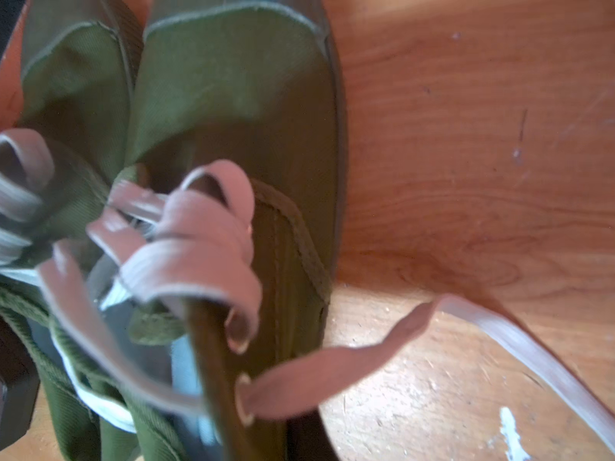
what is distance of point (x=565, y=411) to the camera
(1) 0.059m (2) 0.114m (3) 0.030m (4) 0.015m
2
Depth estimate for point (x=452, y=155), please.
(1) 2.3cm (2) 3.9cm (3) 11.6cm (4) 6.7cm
3
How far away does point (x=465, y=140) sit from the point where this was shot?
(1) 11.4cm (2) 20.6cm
1
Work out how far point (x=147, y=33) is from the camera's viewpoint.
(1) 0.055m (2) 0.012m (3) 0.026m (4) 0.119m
4
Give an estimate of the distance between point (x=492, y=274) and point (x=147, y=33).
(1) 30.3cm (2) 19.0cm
2
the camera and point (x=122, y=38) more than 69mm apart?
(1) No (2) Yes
2
